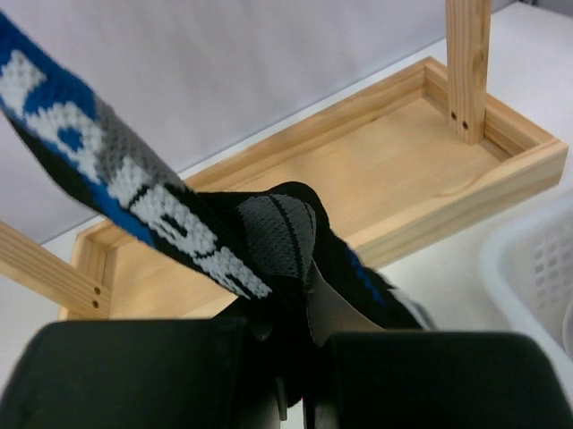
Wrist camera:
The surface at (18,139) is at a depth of 535 mm.
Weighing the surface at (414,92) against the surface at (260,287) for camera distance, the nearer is the surface at (260,287).
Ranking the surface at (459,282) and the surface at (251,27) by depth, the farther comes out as the surface at (251,27).
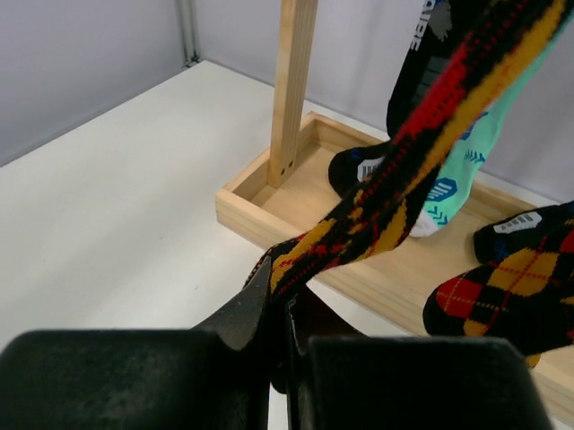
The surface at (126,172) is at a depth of 506 mm.
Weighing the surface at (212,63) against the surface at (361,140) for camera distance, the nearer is the surface at (361,140).
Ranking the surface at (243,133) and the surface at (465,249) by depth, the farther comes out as the surface at (243,133).
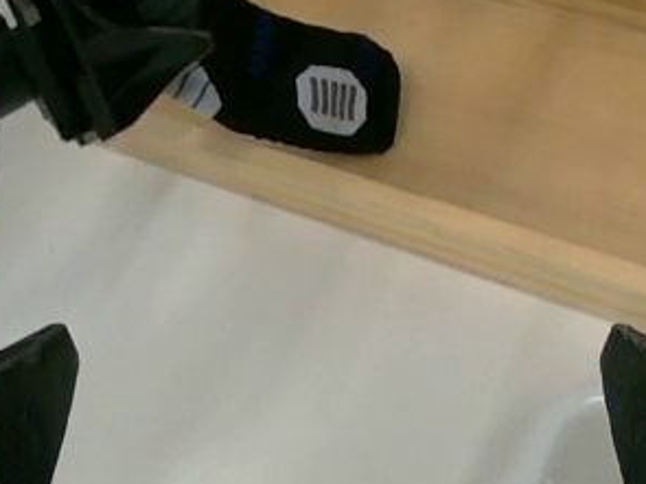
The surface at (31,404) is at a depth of 131 mm.
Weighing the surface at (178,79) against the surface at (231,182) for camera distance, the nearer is the surface at (178,79).
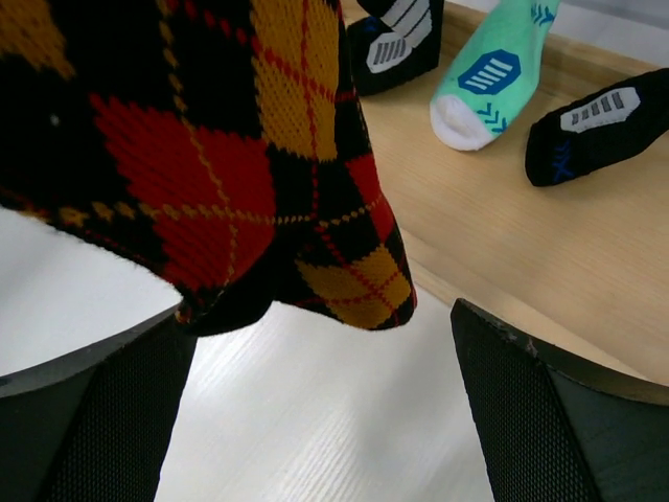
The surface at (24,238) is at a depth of 445 mm.
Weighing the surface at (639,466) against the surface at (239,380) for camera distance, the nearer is the surface at (639,466).
